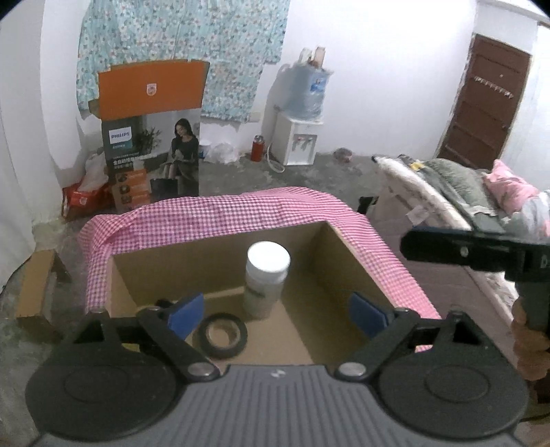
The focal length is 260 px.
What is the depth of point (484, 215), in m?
0.722
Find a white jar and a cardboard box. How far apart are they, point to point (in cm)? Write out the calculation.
White jar: at (266, 283), depth ≈ 30.6 cm
Cardboard box: at (347, 254), depth ≈ 34.4 cm
Difference in the image plane ≈ 11.4 cm
Depth difference = 34.4 - 30.6 = 3.8 cm
Straight-line distance = sqrt(difference in the image plane^2 + depth difference^2) = sqrt(11.4^2 + 3.8^2) = 12.0 cm
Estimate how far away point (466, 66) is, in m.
1.875
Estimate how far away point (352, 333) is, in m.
0.358
